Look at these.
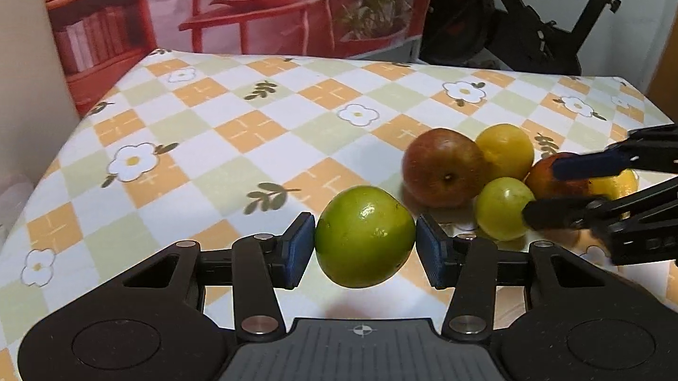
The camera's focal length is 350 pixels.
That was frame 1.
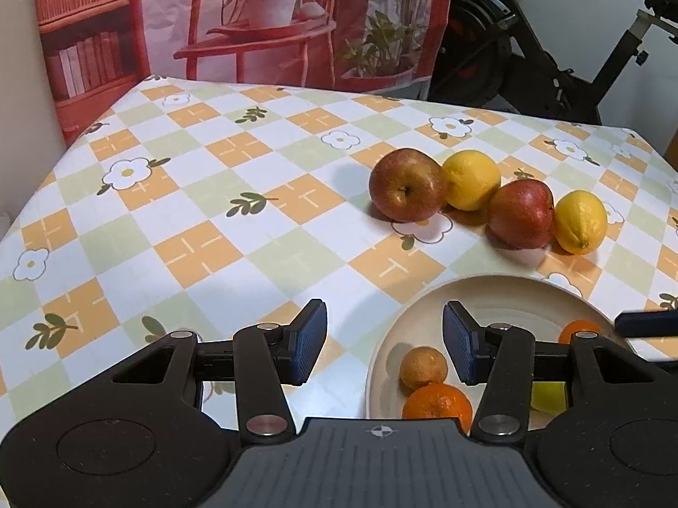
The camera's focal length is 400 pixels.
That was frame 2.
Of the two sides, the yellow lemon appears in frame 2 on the right.
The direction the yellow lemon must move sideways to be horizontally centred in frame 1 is left.
